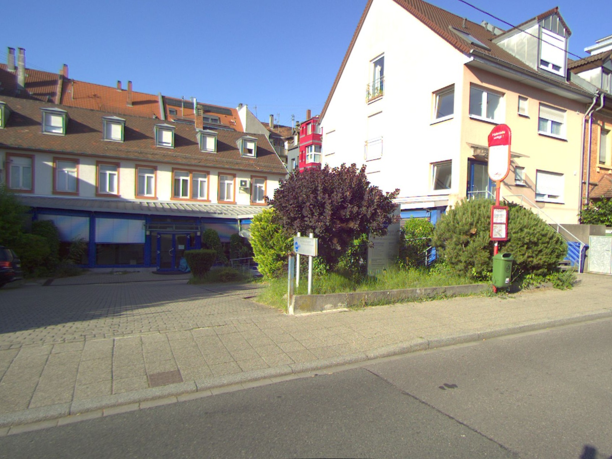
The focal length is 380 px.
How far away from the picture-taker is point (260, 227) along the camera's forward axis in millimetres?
13990

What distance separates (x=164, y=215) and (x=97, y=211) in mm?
3269

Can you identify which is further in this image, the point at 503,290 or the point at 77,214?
the point at 77,214

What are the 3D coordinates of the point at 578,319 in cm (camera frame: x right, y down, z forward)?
(496, 159, 652)

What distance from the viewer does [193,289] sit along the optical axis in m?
11.5

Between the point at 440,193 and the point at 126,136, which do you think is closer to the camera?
the point at 440,193

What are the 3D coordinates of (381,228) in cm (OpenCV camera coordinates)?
(165, -1, 808)

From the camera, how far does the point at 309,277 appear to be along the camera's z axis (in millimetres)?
7447

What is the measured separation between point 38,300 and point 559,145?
65.5 feet

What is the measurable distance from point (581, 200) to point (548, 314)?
1429 centimetres

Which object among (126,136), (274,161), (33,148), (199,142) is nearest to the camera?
(33,148)

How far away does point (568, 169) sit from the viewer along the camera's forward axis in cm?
1682

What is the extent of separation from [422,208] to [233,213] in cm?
1265

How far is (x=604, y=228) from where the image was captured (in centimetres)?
1447

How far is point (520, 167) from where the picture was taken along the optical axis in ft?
50.4

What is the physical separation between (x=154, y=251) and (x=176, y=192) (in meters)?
6.19

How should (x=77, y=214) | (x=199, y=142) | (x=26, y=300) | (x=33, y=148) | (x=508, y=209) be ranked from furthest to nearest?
(x=199, y=142), (x=33, y=148), (x=77, y=214), (x=26, y=300), (x=508, y=209)

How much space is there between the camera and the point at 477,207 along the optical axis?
865cm

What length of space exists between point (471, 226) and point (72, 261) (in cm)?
1996

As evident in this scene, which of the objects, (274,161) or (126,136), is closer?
(126,136)

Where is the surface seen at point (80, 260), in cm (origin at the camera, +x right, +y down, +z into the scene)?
(-1373, 181, 2406)

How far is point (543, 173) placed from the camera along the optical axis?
1616 cm

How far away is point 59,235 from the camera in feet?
68.4
